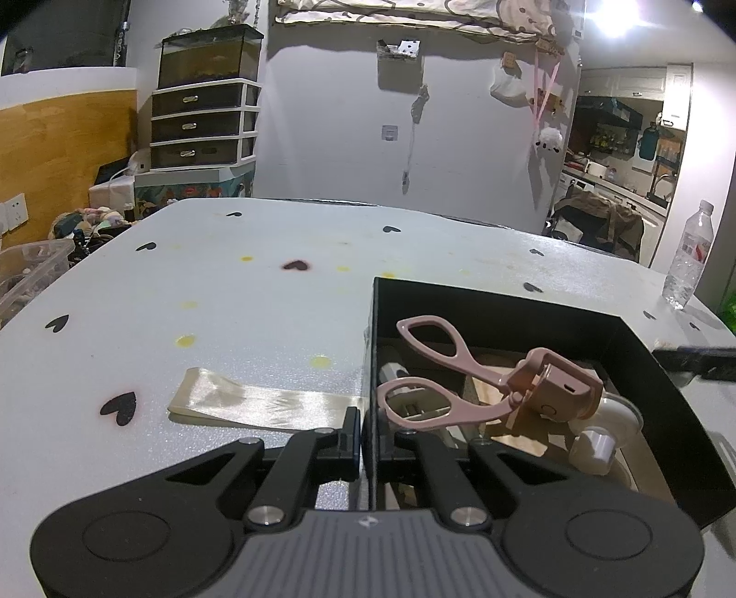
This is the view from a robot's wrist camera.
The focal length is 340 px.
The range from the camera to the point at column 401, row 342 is 22.6 centimeters.
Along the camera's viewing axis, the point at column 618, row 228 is 102.9 centimeters out.
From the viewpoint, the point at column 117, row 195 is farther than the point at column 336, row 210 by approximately 25.7 centimeters.
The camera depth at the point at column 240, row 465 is 7.4 centimeters.
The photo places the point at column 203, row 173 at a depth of 82.9 centimeters.
